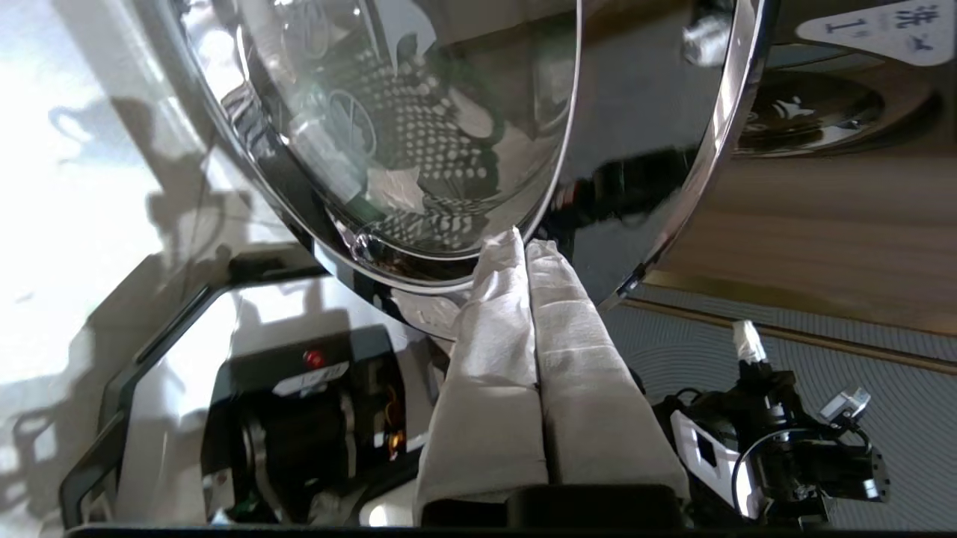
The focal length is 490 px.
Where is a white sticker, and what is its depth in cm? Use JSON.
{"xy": [300, 382], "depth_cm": 77.1}
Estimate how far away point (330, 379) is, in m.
0.80
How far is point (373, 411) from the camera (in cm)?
83.5
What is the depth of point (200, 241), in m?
0.84
